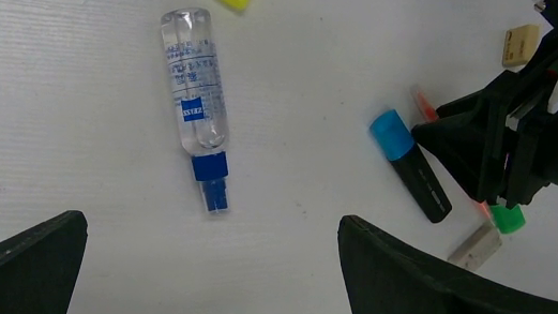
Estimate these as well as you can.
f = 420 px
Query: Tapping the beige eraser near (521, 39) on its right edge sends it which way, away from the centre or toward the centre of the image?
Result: toward the centre
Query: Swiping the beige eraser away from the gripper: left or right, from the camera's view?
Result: right
